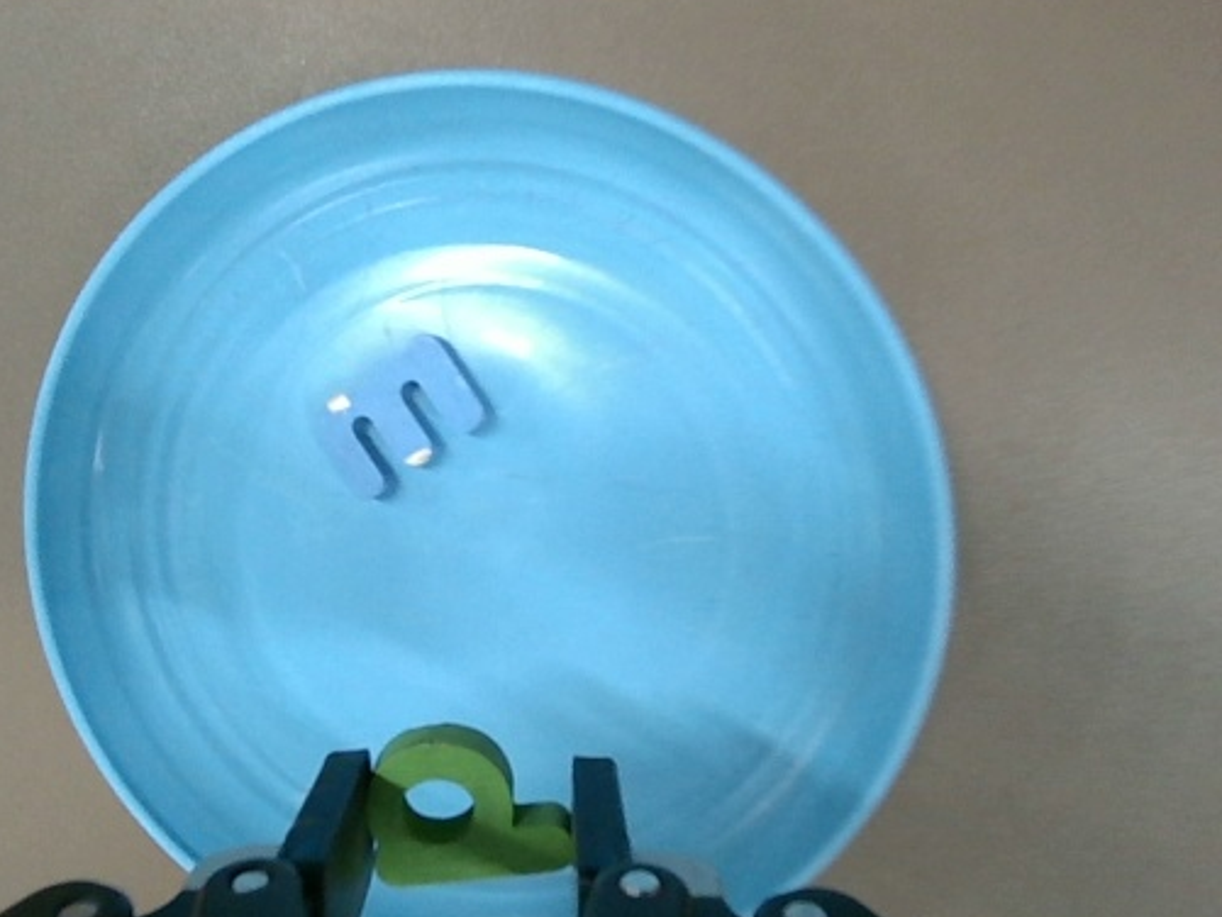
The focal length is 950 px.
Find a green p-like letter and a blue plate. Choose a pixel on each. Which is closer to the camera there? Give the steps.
Green p-like letter: pixel (501, 840), depth ~ 14.9 cm
Blue plate: pixel (474, 403), depth ~ 20.8 cm
Depths: 14.9 < 20.8
Answer: green p-like letter
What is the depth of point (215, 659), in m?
0.23
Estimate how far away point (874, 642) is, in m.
0.20
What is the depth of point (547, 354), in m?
0.21
